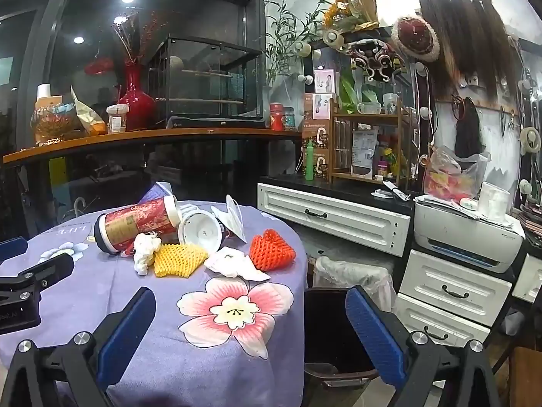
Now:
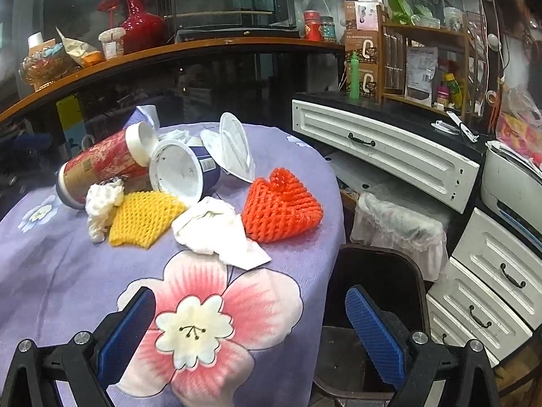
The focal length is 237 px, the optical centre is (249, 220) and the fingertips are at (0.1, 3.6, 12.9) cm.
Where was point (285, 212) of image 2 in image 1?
[277, 250]
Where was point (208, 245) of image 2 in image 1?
[234, 271]
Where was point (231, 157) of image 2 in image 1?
[234, 224]
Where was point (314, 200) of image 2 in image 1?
[290, 247]
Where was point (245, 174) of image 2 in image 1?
[241, 236]
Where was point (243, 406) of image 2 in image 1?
[270, 356]
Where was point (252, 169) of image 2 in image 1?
[244, 234]
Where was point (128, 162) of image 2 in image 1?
[165, 221]
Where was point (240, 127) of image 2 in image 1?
[236, 205]
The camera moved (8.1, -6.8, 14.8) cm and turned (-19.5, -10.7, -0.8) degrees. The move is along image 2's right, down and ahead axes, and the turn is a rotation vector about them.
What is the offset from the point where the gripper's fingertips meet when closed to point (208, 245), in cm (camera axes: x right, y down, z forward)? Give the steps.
In image 1: (234, 271)
Lens distortion: small
Without the rotation = (234, 271) rotated by (19.5, 10.7, 0.8) degrees = (279, 189)
Shift in x = 279 - 208 = 71 px
Pixels from centre = 279 - 249 = 30 px
Depth = (focal length * move right - pixels from centre * move ahead) / shift = (237 * 8.1 - 30 * 14.8) / 71 = (1919.7 - 444) / 71 = 1475.7 / 71 = 20.8 cm
Right of the camera = (x - centre x) * depth / focal length = (208 - 249) * 20.8 / 237 = -3.6 cm
Down from the camera = (y - centre y) * depth / focal length = (245 - 220) * 20.8 / 237 = 2.2 cm
Offset = (right, down, depth) - fingertips = (-3.6, 2.2, 20.8) - (0.1, 3.6, 12.9) = (-3.7, -1.4, 7.9) cm
Between the fingers? no
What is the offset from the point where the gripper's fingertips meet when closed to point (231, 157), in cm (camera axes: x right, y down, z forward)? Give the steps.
In image 1: (234, 224)
Lens distortion: small
Without the rotation = (234, 224) rotated by (19.5, 10.7, 0.8) degrees = (280, 140)
Shift in x = 280 - 231 = 49 px
Pixels from centre = 280 - 249 = 31 px
Depth = (focal length * move right - pixels from centre * move ahead) / shift = (237 * 8.1 - 31 * 14.8) / 49 = (1919.7 - 458.8) / 49 = 1460.9 / 49 = 29.8 cm
Right of the camera ≈ -2.4 cm
Down from the camera ≈ -8.1 cm
Offset = (right, down, depth) - fingertips = (-2.4, -8.1, 29.8) - (0.1, 3.6, 12.9) = (-2.5, -11.7, 16.9) cm
Between the fingers? no
